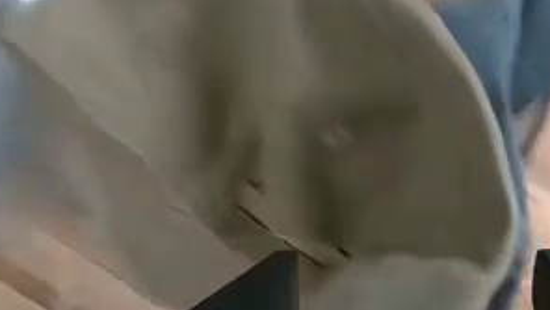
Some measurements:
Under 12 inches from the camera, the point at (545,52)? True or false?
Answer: True
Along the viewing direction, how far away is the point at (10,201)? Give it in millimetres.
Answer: Roughly 403 millimetres
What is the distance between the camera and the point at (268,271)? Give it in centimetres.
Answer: Roughly 9 centimetres
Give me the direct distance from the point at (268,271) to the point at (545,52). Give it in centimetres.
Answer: Roughly 15 centimetres
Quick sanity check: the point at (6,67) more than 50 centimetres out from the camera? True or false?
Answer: False
